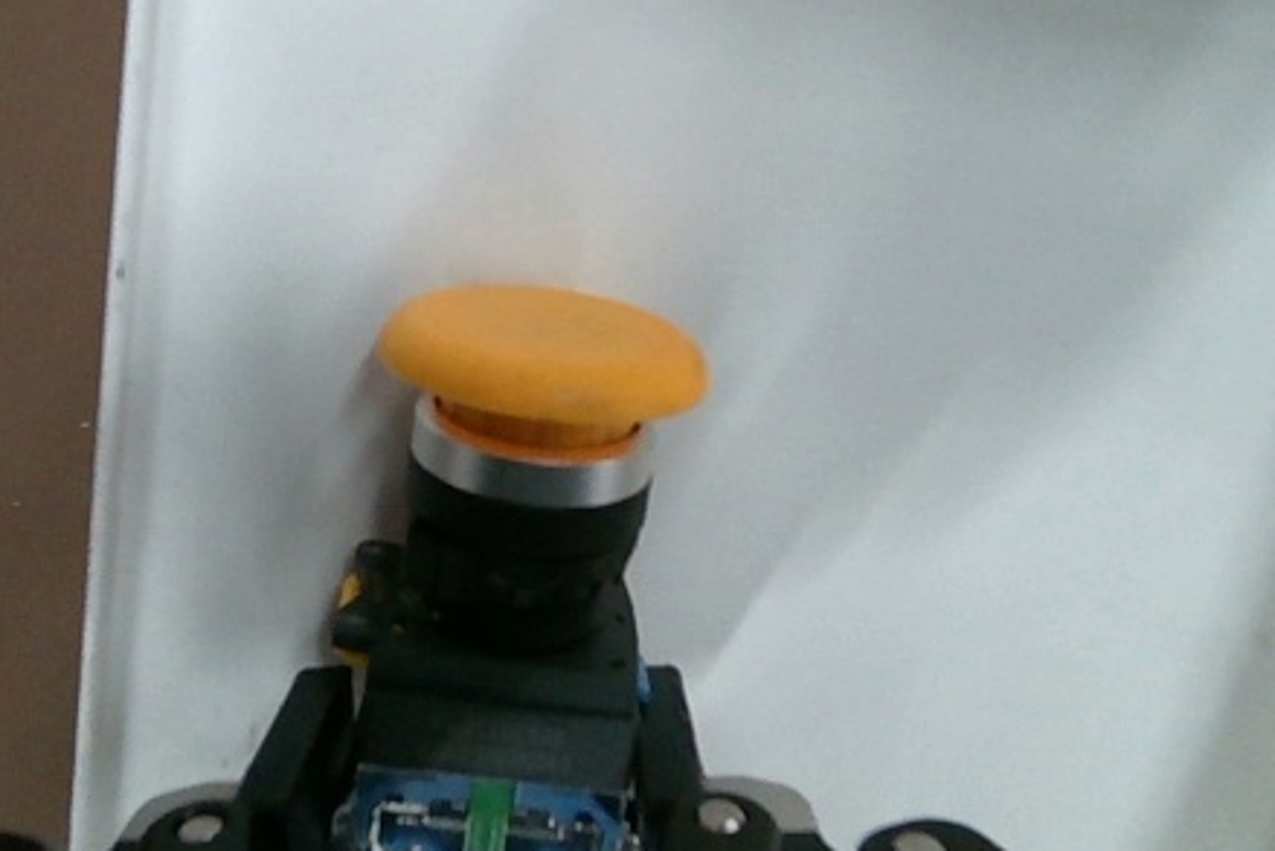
Question: Sanity check: how long is the small yellow-capped push button at pixel <538, 367> really in millimetres?
Answer: roughly 40mm

Question: How far is the small yellow-capped push button at pixel <538, 367> from me, looking through this camera in millimetres?
Answer: roughly 132mm

